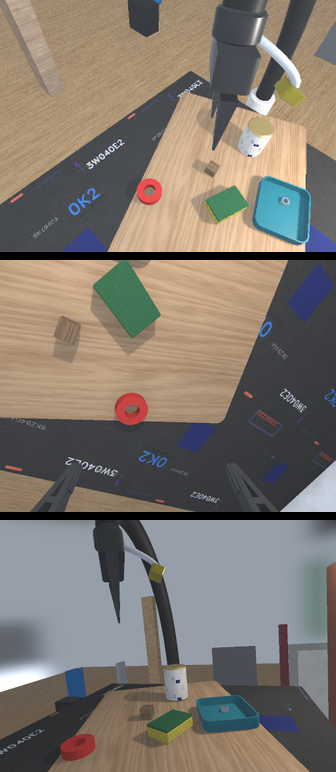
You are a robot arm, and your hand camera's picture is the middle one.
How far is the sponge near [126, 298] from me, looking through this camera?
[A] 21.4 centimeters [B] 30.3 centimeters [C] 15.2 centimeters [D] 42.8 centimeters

[B] 30.3 centimeters

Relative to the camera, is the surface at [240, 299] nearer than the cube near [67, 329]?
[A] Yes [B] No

[B] No

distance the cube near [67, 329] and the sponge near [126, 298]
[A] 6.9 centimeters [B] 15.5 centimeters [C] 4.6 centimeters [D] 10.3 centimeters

[D] 10.3 centimeters

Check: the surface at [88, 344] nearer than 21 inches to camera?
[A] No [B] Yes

[B] Yes

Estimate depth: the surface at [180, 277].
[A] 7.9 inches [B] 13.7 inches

[B] 13.7 inches

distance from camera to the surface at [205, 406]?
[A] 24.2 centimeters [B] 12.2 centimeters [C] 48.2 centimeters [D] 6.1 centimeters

[C] 48.2 centimeters

